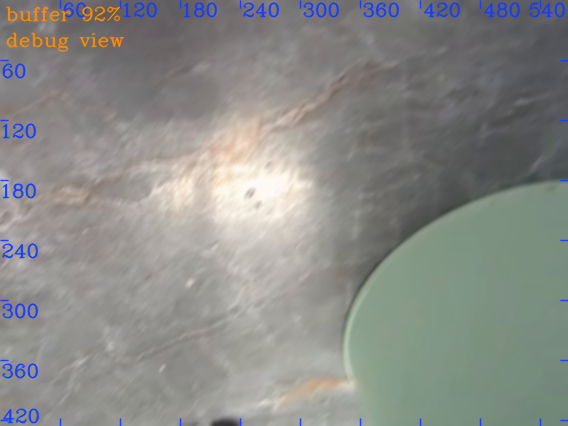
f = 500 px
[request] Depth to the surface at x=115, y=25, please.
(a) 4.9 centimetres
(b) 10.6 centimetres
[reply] b
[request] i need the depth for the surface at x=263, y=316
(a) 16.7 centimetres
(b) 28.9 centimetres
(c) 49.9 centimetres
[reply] a
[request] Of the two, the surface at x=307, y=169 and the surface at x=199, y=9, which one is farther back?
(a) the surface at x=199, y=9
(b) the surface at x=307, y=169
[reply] b
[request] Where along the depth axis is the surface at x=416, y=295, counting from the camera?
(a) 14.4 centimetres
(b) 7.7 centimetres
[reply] a
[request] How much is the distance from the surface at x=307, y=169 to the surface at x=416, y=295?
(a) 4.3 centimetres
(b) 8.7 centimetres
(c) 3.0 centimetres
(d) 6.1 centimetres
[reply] a
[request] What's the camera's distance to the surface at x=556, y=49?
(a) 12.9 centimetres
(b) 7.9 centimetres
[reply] a
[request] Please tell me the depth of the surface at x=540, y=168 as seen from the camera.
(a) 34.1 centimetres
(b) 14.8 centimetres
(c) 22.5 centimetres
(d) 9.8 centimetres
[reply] b
